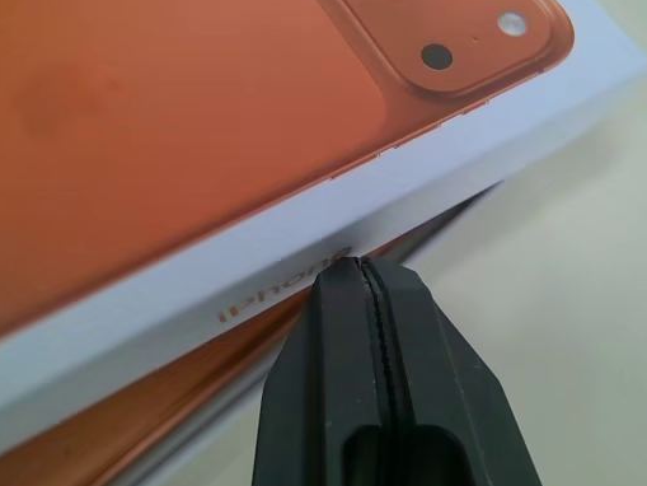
From where this photo was taken, how far away is the spot at pixel 347,146 (mm)? approx. 94 mm
between the spot at pixel 430,381 and the spot at pixel 533,54 which is further from camera the spot at pixel 533,54
Which is at a greater distance from the camera, the spot at pixel 390,458 or the spot at pixel 41,85? the spot at pixel 41,85
how far away is the spot at pixel 397,125 from the camera in this shot
In mm, please. approx. 97 mm
At what distance from the camera does the spot at pixel 66,383 appear (mm)? approx. 80 mm
